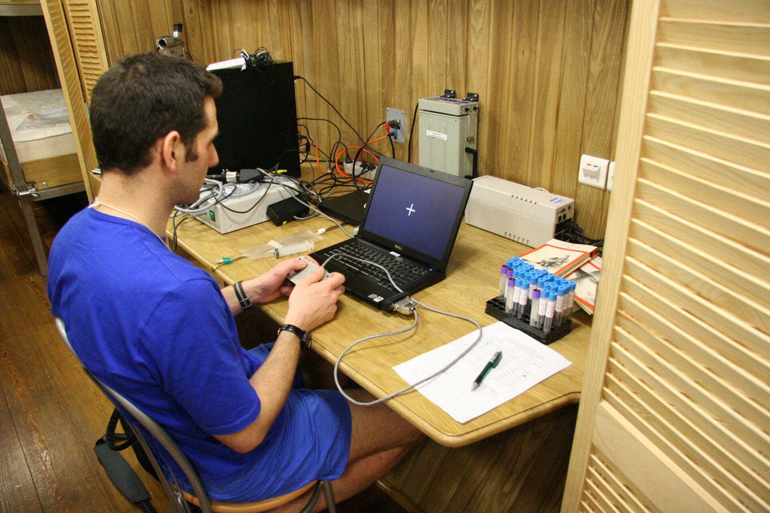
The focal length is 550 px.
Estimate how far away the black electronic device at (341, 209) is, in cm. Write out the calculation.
Edge pixels: (318, 207), (364, 207)
Physical span ≈ 14.6 cm
Span in the image = 364 - 318 = 46 px
Depth = focal length × physical span / span in the image = 550 × 14.6 / 46 = 174.6 cm
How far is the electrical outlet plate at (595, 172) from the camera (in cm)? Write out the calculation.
Edge pixels: (578, 169), (607, 175)
Physical span ≈ 7.6 cm
Span in the image = √((607 - 578)² + (175 - 169)²) = 30 px
Depth = focal length × physical span / span in the image = 550 × 7.6 / 30 = 139.3 cm
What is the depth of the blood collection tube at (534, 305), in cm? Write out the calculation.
Edge pixels: (536, 288), (532, 326)
Physical span ≈ 7.8 cm
Span in the image = √((536 - 532)² + (326 - 288)²) = 38 px
Depth = focal length × physical span / span in the image = 550 × 7.8 / 38 = 112.9 cm
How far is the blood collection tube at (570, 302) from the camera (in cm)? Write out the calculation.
Edge pixels: (571, 281), (567, 318)
Physical span ≈ 7.6 cm
Span in the image = √((571 - 567)² + (318 - 281)²) = 37 px
Depth = focal length × physical span / span in the image = 550 × 7.6 / 37 = 113.0 cm
